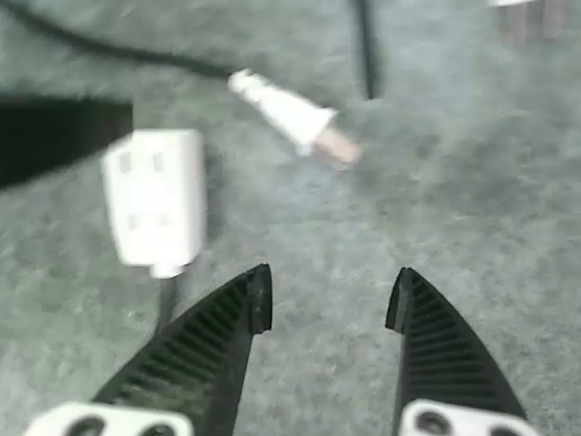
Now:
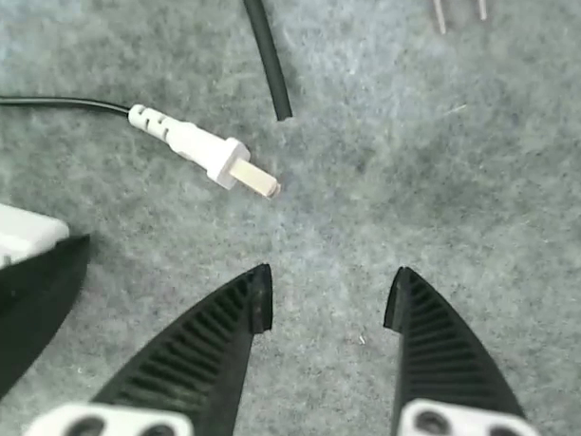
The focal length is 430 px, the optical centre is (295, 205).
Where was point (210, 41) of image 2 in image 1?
[315, 23]
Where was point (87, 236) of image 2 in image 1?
moved
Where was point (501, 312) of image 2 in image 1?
[523, 299]
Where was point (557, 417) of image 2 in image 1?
[557, 403]
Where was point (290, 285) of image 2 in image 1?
[343, 251]
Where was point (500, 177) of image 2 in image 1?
[541, 177]
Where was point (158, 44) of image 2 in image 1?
[268, 20]
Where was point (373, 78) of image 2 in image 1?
[447, 76]
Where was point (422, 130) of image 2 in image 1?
[482, 127]
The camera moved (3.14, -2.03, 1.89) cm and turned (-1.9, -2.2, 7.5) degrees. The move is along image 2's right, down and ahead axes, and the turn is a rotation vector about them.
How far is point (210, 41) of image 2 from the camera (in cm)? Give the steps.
Match in image 1: (315, 23)
Lens distortion: small
Without the rotation = (315, 23) rotated by (1.9, 2.2, -7.5) degrees = (307, 4)
Shift in x = 307 - 210 = 97 px
Pixels from centre = 307 - 295 = 12 px
Depth = (focal length · move right - pixels from centre · move ahead) / shift = (430 · 3.14 - 12 · 1.89) / 97 = (1350.2 - 22.68) / 97 = 1327.52 / 97 = 13.7 cm
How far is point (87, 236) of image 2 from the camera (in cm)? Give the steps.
Match in image 1: it moved, so can't triangulate
Depth ≈ 15.8 cm
